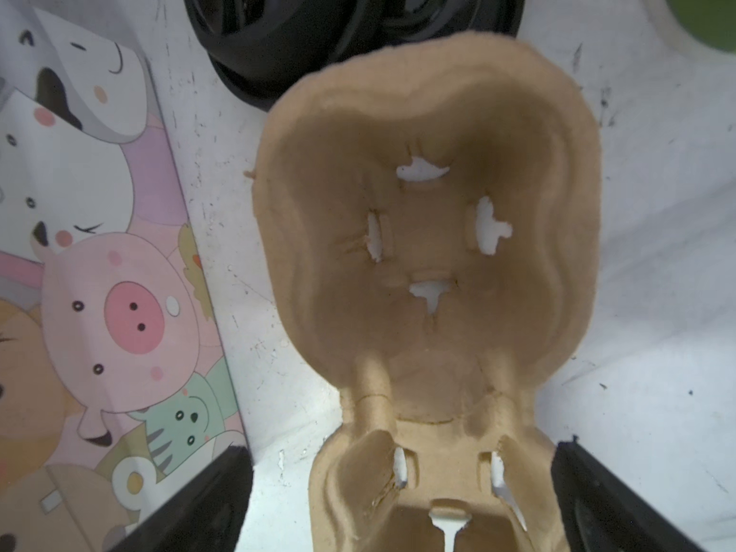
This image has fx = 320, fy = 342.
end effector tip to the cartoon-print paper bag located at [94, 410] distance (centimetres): 11
